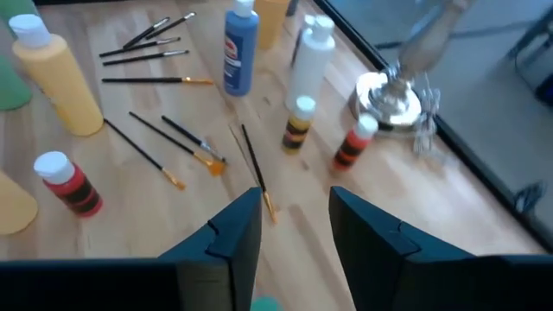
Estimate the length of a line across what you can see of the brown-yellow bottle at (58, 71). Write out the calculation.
Real span ≈ 4.9 cm
Opposite edges: (39, 85), (75, 60)
Apparent span = √((75 − 39)² + (85 − 60)²) = 44 px
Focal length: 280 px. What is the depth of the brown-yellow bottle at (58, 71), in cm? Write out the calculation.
Depth = focal length × real span / apparent span = 280 × 4.9 / 44 = 31.2 cm
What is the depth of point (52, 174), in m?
0.27
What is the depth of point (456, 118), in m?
1.89
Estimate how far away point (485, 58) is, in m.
2.41
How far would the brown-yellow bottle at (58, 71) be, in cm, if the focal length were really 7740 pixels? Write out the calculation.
Depth = focal length × real span / apparent span = 7740 × 4.9 / 44 = 862.0 cm
